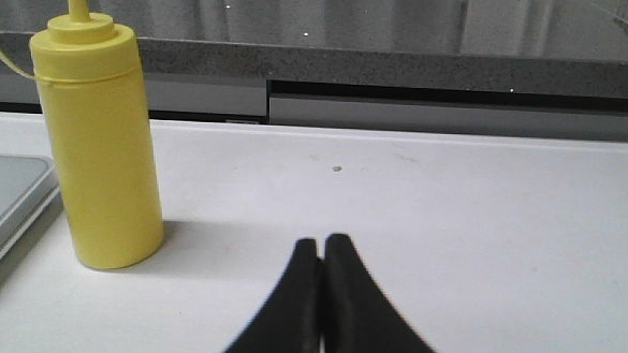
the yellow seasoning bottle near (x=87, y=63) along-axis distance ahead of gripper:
202 mm.
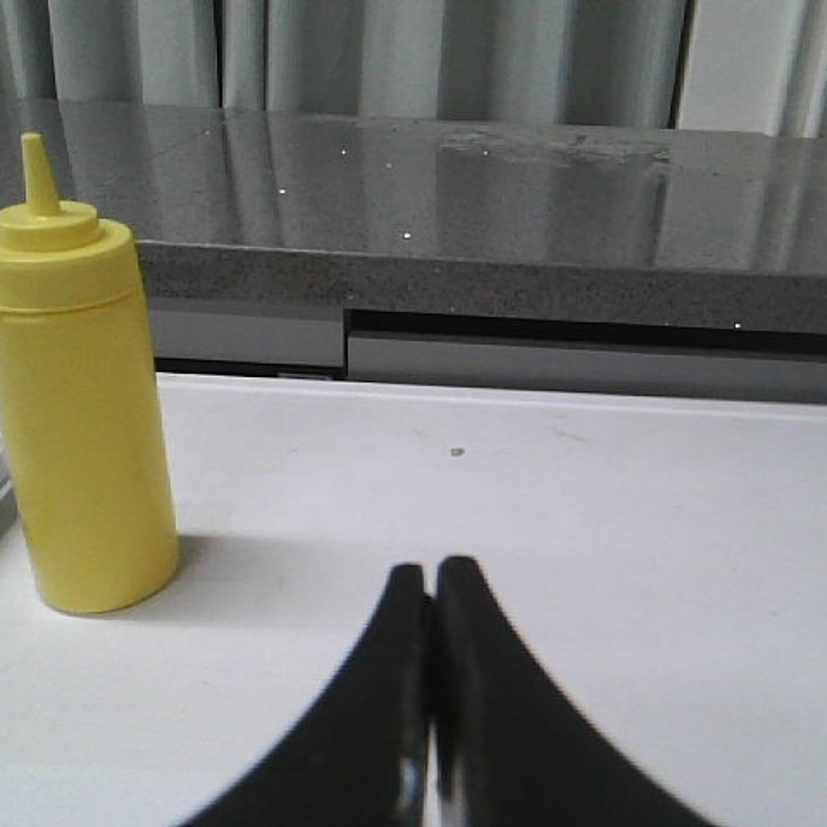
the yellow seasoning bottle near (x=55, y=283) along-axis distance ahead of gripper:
201 mm.
